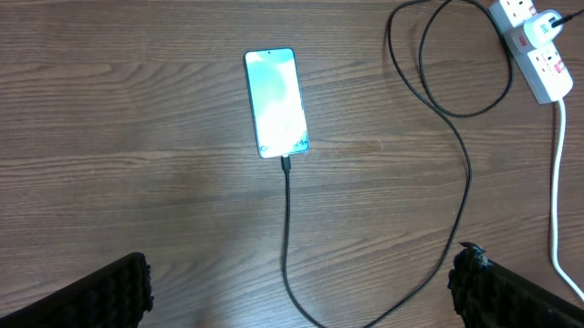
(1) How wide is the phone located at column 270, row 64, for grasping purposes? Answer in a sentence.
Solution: I'd say 7.4 centimetres.
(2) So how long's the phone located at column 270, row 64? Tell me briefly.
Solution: Estimated 15.8 centimetres.
